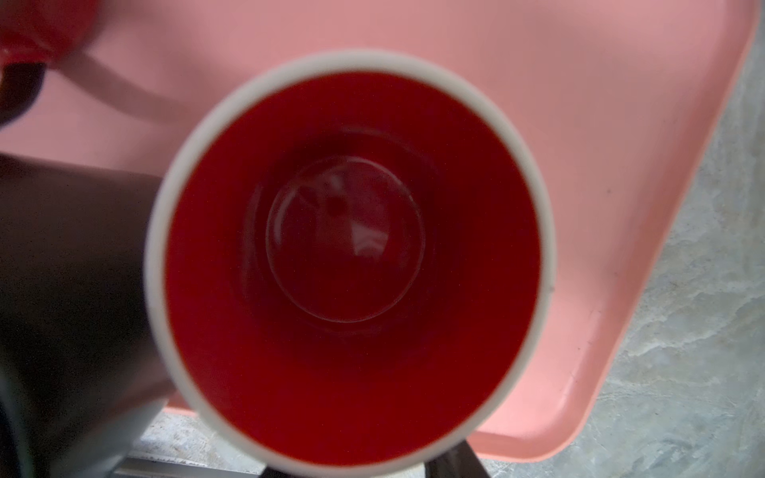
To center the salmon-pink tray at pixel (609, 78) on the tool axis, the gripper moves 0.124m to the right and 0.102m up.
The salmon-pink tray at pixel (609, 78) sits 0.188m from the gripper's fingertips.
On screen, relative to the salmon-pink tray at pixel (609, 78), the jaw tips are lower.
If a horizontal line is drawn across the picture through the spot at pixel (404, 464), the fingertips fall above it.
